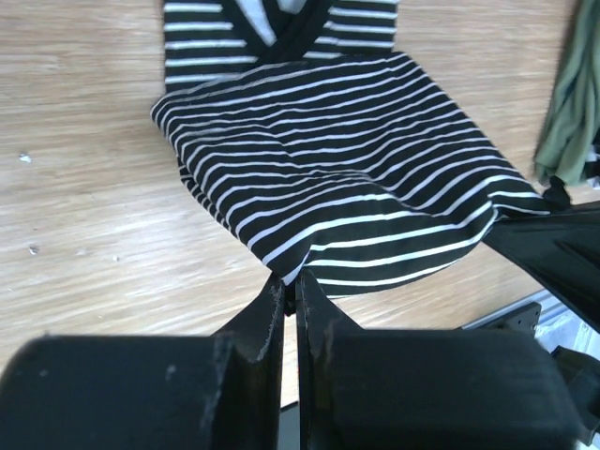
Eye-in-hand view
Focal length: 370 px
> Say the depth of the spot at [515, 180].
[1] 18.7 cm
[2] 34.7 cm
[3] 5.5 cm
[4] 10.1 cm
1
> Can you tell me which is farther away, the spot at [348, 353] or the spot at [180, 276]?
[1] the spot at [348, 353]
[2] the spot at [180, 276]
2
> Looking at this photo, what's the depth of the spot at [367, 172]?
[1] 5.0 cm
[2] 7.9 cm
[3] 20.3 cm
[4] 12.7 cm
3
> Where along the depth axis is the spot at [1, 91], counting from the camera?
[1] 10.5 cm
[2] 5.8 cm
[3] 18.8 cm
3
> Give the depth of the spot at [282, 163] relative to the camera.
[1] 18.6 cm
[2] 12.1 cm
1
